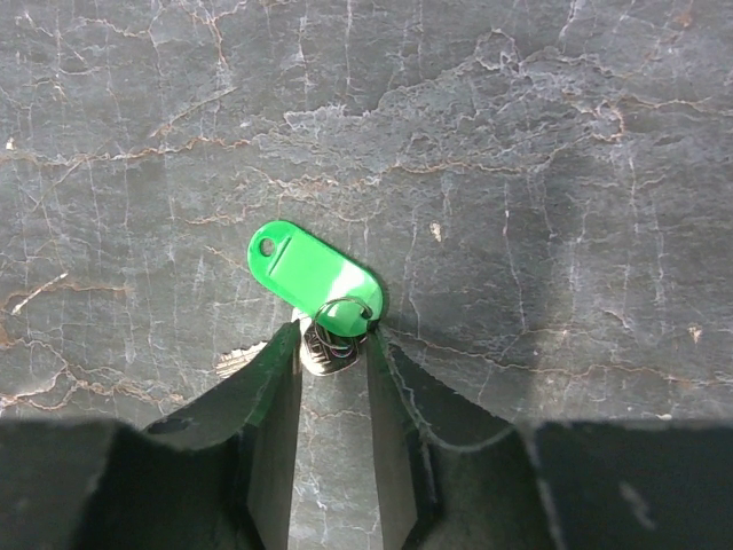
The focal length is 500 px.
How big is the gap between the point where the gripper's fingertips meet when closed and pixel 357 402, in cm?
2.6

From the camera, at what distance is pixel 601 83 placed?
13.5cm

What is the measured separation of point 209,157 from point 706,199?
14.6cm

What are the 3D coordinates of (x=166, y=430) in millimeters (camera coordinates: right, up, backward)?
(-30, -23, -71)

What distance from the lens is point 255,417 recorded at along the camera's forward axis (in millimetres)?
77

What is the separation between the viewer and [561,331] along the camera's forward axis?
0.465ft

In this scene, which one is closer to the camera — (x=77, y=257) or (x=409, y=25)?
(x=409, y=25)

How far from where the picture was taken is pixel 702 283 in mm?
133

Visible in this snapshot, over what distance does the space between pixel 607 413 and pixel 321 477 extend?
3.53 inches

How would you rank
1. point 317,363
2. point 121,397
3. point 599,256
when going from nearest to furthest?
point 599,256 → point 317,363 → point 121,397

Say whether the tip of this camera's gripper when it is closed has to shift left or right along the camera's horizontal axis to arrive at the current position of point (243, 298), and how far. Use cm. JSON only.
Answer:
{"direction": "left", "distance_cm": 3.2}

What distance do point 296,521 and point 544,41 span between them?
0.17 metres

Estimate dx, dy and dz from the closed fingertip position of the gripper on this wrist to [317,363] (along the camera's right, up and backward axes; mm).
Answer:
(-6, -11, -10)

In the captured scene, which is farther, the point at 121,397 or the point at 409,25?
the point at 121,397

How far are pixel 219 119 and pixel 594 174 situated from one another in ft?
0.38

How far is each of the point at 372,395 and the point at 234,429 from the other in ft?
0.20

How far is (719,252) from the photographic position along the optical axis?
0.431 ft

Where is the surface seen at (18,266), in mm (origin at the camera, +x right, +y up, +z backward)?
(-138, 3, -188)

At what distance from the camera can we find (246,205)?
162mm

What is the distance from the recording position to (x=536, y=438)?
0.110ft

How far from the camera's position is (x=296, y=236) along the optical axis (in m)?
0.15

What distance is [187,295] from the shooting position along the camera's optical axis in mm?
170

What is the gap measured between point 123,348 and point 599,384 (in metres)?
0.16

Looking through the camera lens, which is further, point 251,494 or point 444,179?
point 444,179

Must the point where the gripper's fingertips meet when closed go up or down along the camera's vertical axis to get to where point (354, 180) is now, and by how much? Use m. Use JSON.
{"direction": "up", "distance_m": 0.046}

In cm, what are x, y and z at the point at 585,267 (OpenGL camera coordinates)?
(6.0, 0.2, -13.9)

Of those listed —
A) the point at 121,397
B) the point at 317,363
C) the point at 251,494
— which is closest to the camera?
the point at 251,494
